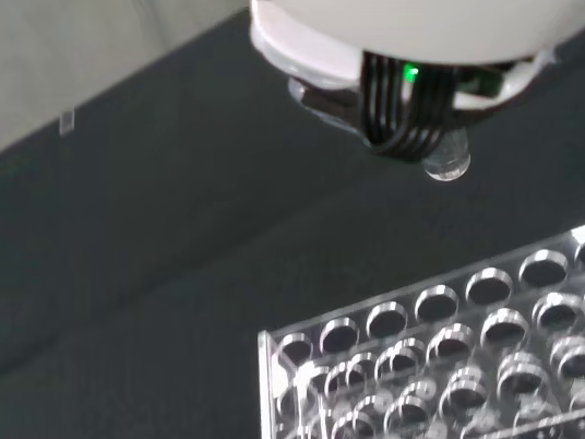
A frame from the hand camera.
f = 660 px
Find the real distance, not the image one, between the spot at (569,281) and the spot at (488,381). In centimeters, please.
Approx. 6.5 cm.
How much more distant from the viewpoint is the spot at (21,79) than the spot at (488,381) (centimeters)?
Approx. 67.4 cm.
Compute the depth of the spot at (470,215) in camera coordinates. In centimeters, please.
Approx. 42.2 cm.
